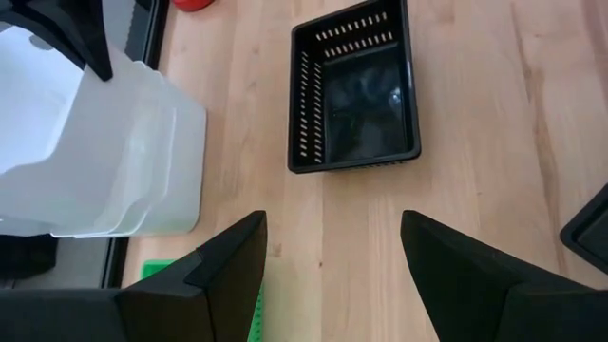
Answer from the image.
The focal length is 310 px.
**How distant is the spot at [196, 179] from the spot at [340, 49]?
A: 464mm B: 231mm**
B

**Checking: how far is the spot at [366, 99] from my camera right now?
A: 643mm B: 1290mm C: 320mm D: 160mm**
C

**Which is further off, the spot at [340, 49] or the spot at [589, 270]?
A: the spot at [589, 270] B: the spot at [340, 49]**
B

